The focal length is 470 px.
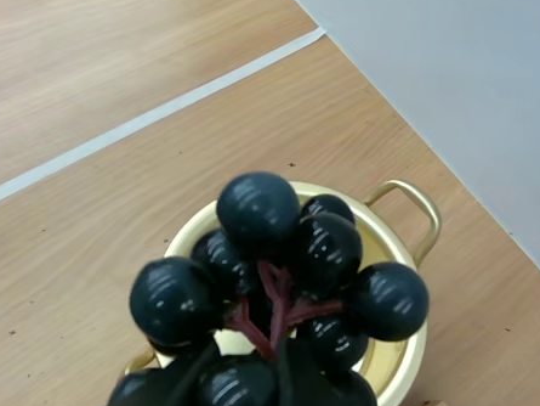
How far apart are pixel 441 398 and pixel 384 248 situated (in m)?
0.124

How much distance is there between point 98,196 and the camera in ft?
1.248

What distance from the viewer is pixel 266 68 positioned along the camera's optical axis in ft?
1.468

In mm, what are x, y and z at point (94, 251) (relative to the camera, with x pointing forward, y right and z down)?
(360, -132, 36)

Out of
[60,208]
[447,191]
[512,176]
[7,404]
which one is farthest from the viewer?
[447,191]

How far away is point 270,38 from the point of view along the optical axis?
464 mm

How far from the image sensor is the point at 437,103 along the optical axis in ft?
1.260

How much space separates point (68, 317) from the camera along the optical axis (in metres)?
0.338

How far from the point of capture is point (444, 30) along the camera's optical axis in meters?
0.339

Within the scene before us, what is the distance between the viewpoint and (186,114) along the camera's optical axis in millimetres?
419

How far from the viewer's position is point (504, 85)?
0.317 m

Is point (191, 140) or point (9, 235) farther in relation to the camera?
point (191, 140)

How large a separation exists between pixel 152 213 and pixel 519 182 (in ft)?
0.935

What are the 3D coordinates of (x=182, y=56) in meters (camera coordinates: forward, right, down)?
(0.447, -0.080, -0.134)

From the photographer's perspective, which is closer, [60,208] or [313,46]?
[60,208]

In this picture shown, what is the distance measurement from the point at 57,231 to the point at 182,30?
0.728ft

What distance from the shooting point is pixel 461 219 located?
1.274 ft

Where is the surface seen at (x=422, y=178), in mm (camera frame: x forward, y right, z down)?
(404, 134, -22)

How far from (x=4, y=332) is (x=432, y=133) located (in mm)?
367

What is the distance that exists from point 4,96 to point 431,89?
0.358 metres

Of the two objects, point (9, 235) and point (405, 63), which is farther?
point (405, 63)

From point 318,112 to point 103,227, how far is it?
8.18 inches

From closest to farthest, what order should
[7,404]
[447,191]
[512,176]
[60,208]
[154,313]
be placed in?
1. [154,313]
2. [7,404]
3. [512,176]
4. [60,208]
5. [447,191]
